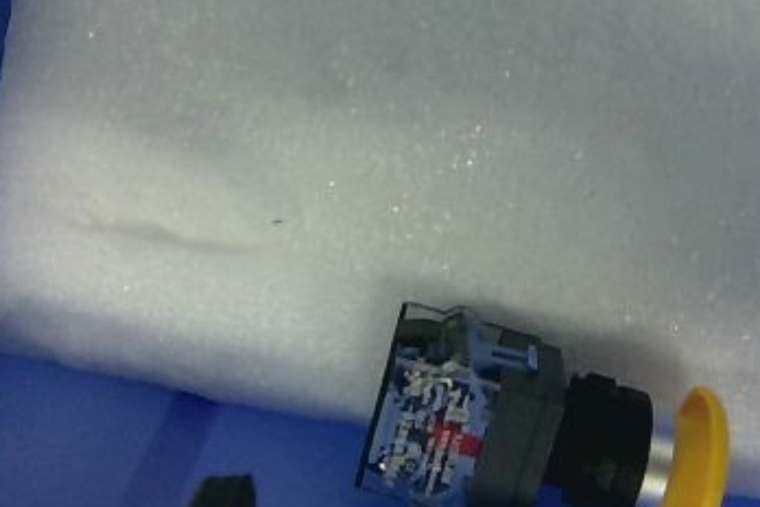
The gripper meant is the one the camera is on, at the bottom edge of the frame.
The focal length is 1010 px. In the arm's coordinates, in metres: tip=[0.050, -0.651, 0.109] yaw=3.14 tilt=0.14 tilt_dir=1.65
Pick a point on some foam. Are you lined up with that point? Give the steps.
Foam: at (540, 42)
Where the gripper would land: (527, 288)
Gap right in the image ≈ 0.003 m
Gap up in the image ≈ 0.059 m
Image right, in the arm's axes = (cos(yaw), sin(yaw)) = (cos(3.14), sin(3.14)) = (-1.000, 0.002)
Image up, in the arm's axes = (-sin(yaw), cos(yaw)) = (-0.002, -1.000)
Move = gap right × image right + gap up × image up = 0.003 × (-1.000, 0.002) + 0.059 × (-0.002, -1.000) = (-0.003, -0.059) m
New position = tip + move = (0.050, -0.651) + (-0.003, -0.059) = (0.047, -0.710) m
Distance to move = √((-0.003)² + (-0.059)²) = 0.059 m
Lined up (within 0.02 m)? 0.059 ≥ 0.02, so no
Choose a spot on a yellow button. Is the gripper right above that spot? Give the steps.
Yellow button: at (540, 435)
Where the gripper would land: (527, 288)
Gap right in the image ≈ 0.001 m
Gap up in the image ≈ -0.020 m
Image right, in the arm's axes = (cos(yaw), sin(yaw)) = (cos(3.14), sin(3.14)) = (-1.000, 0.002)
Image up, in the arm's axes = (-sin(yaw), cos(yaw)) = (-0.002, -1.000)
Move = gap right × image right + gap up × image up = 0.001 × (-1.000, 0.002) + (-0.020) × (-0.002, -1.000) = (-0.001, 0.020) m
New position = tip + move = (0.050, -0.651) + (-0.001, 0.020) = (0.049, -0.631) m
Distance to move = √((-0.001)² + 0.020²) = 0.02002 m
Lined up (within 0.02 m)? 0.02002 ≥ 0.02, so no
